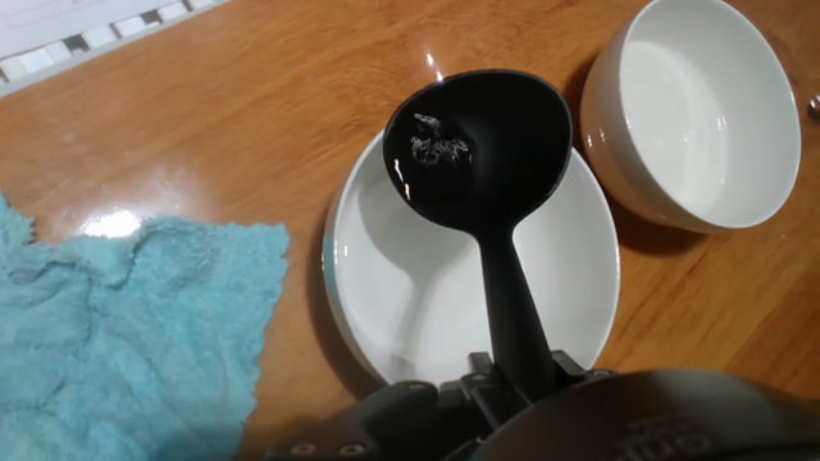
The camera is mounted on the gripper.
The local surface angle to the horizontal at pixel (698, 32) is 82°.
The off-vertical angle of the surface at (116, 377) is 75°.
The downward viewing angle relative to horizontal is 65°.
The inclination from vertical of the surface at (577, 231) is 15°.
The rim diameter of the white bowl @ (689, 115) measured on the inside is 7 in.
